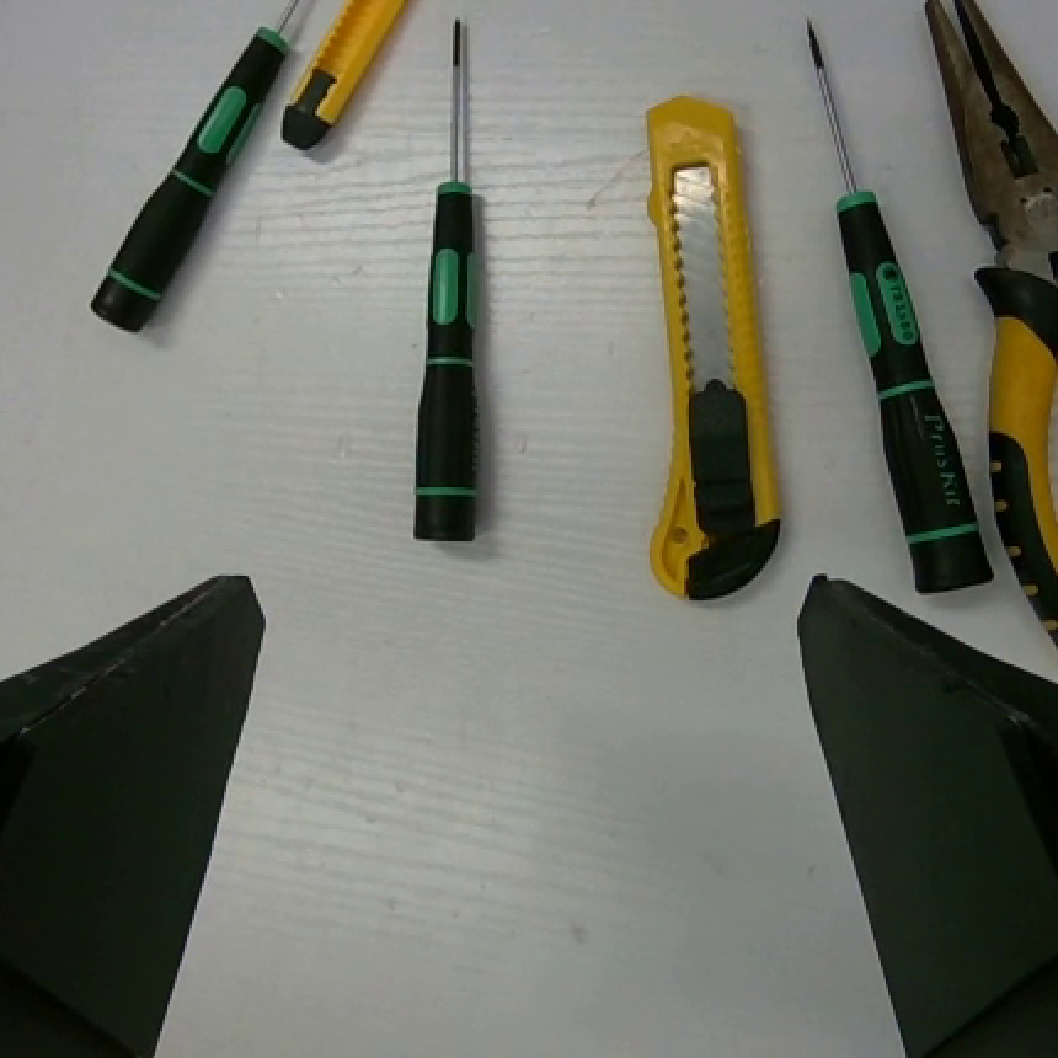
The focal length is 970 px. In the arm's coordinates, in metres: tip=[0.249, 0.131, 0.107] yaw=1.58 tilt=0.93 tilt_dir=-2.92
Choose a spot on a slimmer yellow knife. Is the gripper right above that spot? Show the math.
Slimmer yellow knife: at (380, 3)
Spot straight below the gripper: (641, 560)
Gap right in the image ~ -0.071 m
Gap up in the image ~ 0.156 m
Image right, in the arm's axes = (cos(yaw), sin(yaw)) = (cos(1.58), sin(1.58)) = (-0.009, 1.000)
Image up, in the arm's axes = (-sin(yaw), cos(yaw)) = (-1.000, -0.009)
Move = gap right * image right + gap up * image up = -0.071 * (-0.009, 1.000) + 0.156 * (-1.000, -0.009) = (-0.155, -0.072) m
New position = tip + move = (0.249, 0.131) + (-0.155, -0.072) = (0.094, 0.059) m
Distance to move = sqrt((-0.155)**2 + (-0.072)**2) = 0.171 m
Lined up (within 0.02 m)? 0.171 >= 0.02, so no
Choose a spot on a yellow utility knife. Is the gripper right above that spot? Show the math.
Yellow utility knife: at (707, 345)
Spot straight below the gripper: (641, 560)
Gap right in the image ~ 0.018 m
Gap up in the image ~ 0.055 m
Image right, in the arm's axes = (cos(yaw), sin(yaw)) = (cos(1.58), sin(1.58)) = (-0.009, 1.000)
Image up, in the arm's axes = (-sin(yaw), cos(yaw)) = (-1.000, -0.009)
Move = gap right * image right + gap up * image up = 0.018 * (-0.009, 1.000) + 0.055 * (-1.000, -0.009) = (-0.055, 0.018) m
New position = tip + move = (0.249, 0.131) + (-0.055, 0.018) = (0.194, 0.149) m
Distance to move = sqrt((-0.055)**2 + 0.018**2) = 0.058 m
Lined up (within 0.02 m)? 0.058 >= 0.02, so no
